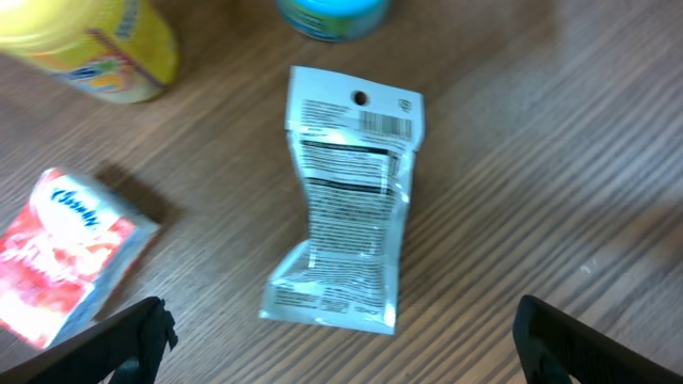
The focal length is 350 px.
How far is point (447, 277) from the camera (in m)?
0.212
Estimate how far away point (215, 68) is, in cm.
20.2
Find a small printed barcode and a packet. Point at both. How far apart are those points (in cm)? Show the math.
Small printed barcode: pixel (378, 124), depth ≈ 19.5 cm
Packet: pixel (354, 116), depth ≈ 19.3 cm
Gap in the image plane ≈ 1.4 cm
Depth gap = 19.5 − 19.3 = 0.2 cm
Straight-line distance = √(gap in the image plane² + depth gap²) = √(1.4² + 0.2²) = 1.4 cm
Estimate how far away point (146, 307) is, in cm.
8.6
